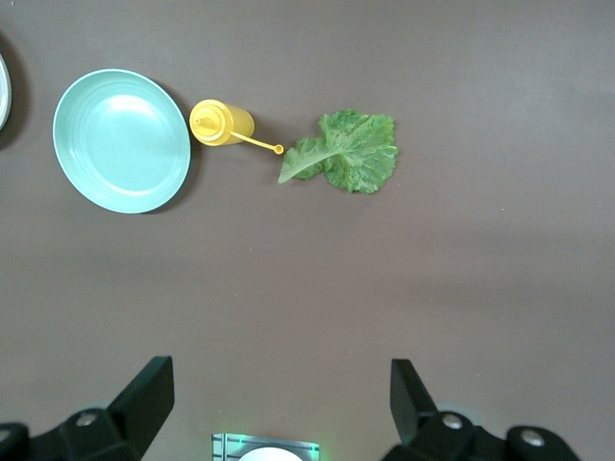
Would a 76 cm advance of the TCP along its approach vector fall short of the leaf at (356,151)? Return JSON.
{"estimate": false}
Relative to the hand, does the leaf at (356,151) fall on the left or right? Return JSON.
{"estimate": "right"}
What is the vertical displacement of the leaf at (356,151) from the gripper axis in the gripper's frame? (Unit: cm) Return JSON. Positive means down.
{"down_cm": -13.0}
